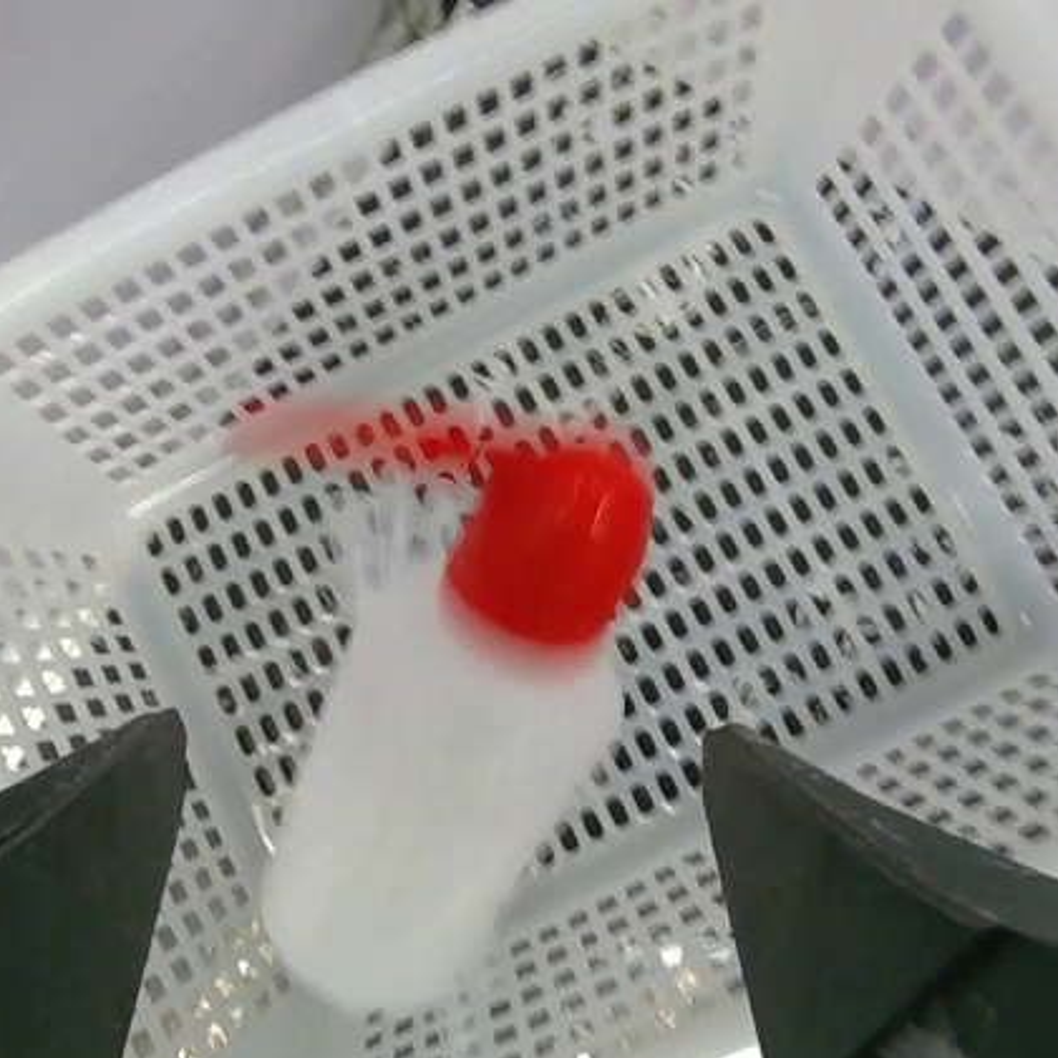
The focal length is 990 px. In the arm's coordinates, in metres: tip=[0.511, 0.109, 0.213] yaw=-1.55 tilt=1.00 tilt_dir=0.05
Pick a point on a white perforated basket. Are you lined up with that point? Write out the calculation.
White perforated basket: pixel (857, 331)
Going straight down, the gripper lands at: (479, 744)
Error right in the image: about 0.131 m
Error up in the image: about 0.144 m
Image right, in the arm's axes = (cos(yaw), sin(yaw)) = (cos(-1.55), sin(-1.55)) = (0.021, -1.000)
Image up, in the arm's axes = (-sin(yaw), cos(yaw)) = (1.000, 0.021)
Move = error right * image right + error up * image up = 0.131 * (0.021, -1.000) + 0.144 * (1.000, 0.021) = (0.147, -0.128) m
Target = tip + move = (0.511, 0.109) + (0.147, -0.128) = (0.658, -0.019) m
Distance to move = sqrt(0.147^2 + (-0.128)^2) = 0.195 m
Lined up (within 0.02 m)? 0.195 >= 0.02, so no
